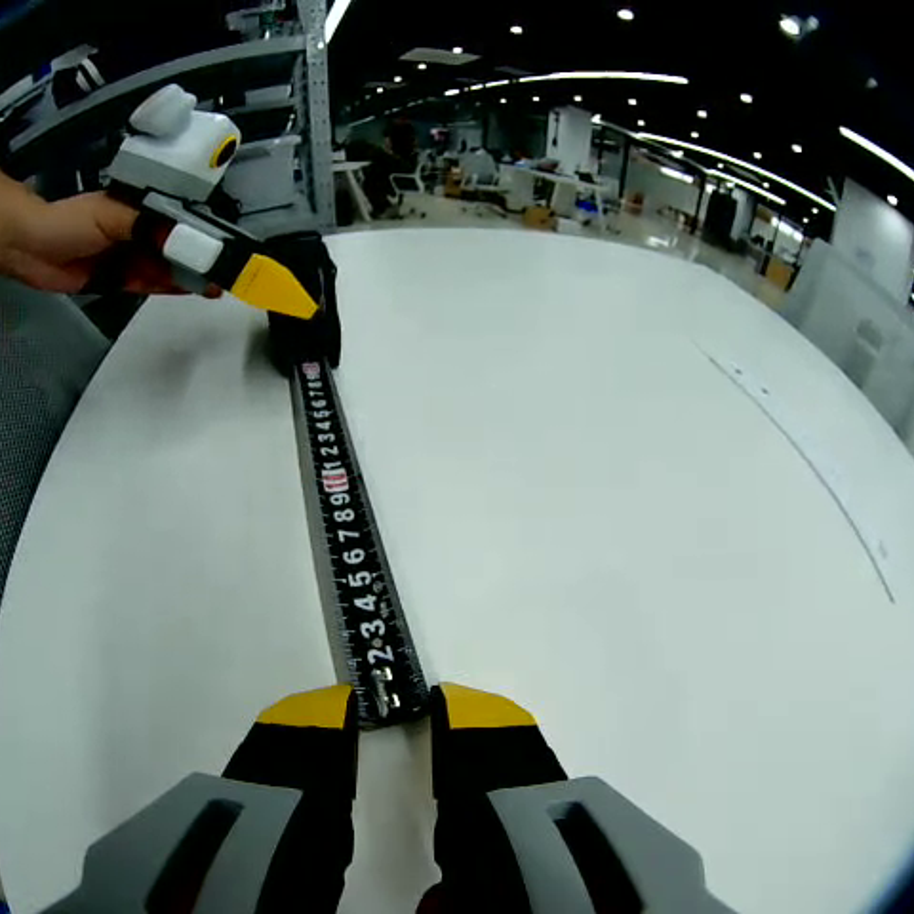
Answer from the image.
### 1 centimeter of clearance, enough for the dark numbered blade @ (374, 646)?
no

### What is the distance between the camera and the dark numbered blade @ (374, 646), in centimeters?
12.1

